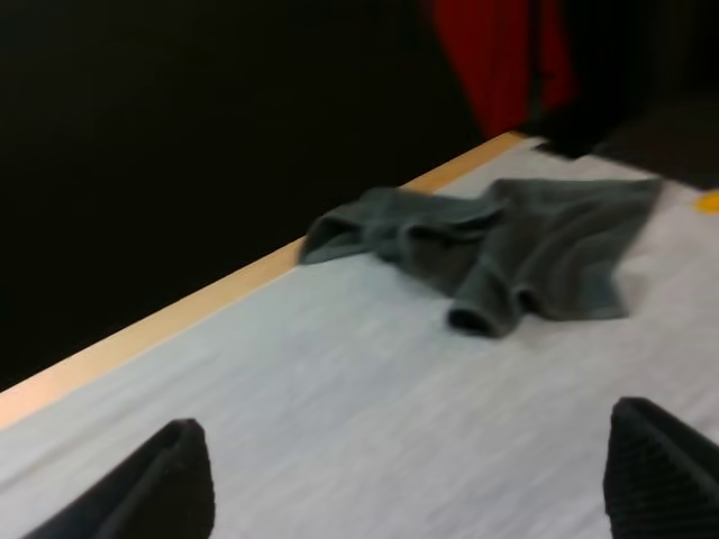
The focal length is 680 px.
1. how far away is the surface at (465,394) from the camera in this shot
18.8 in.
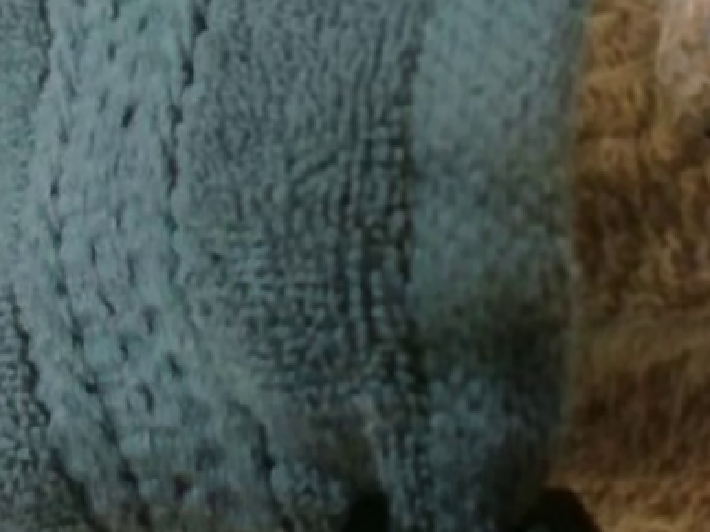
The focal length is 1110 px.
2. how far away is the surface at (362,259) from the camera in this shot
4.8 in.
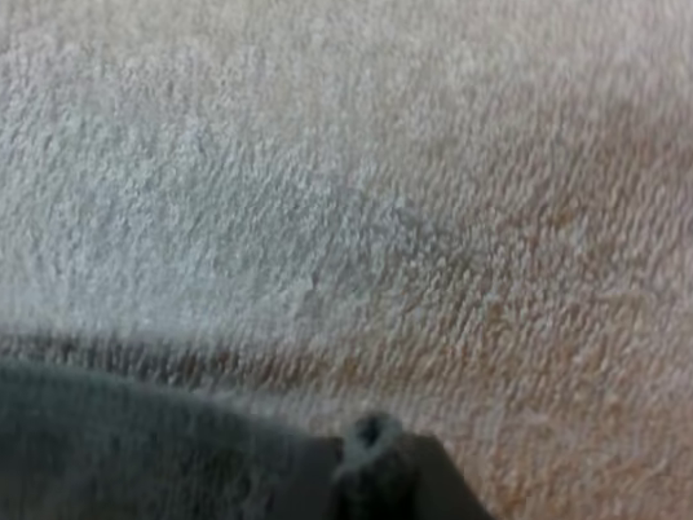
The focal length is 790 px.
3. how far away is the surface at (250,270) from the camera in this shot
6.8 in.
